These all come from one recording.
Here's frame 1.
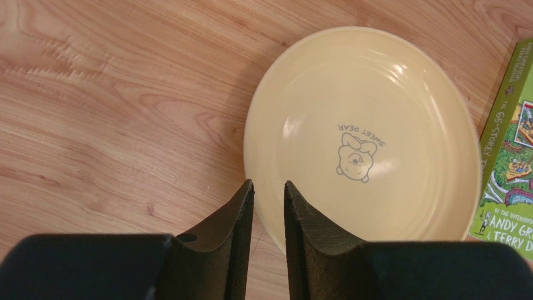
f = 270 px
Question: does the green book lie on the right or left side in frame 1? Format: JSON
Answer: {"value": "right"}

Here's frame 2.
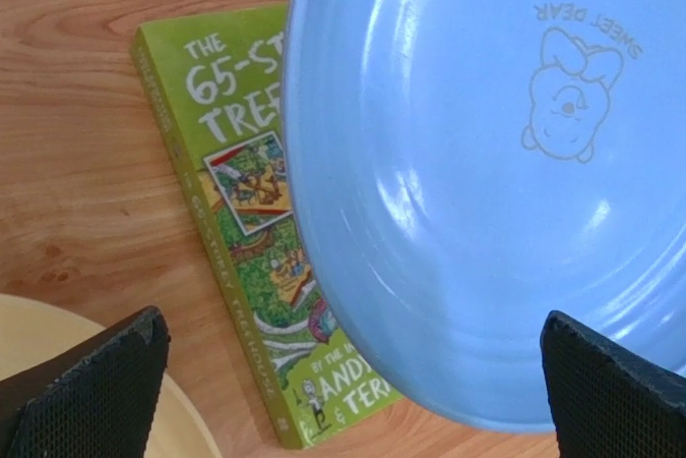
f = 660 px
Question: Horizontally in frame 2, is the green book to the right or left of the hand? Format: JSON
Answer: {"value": "left"}

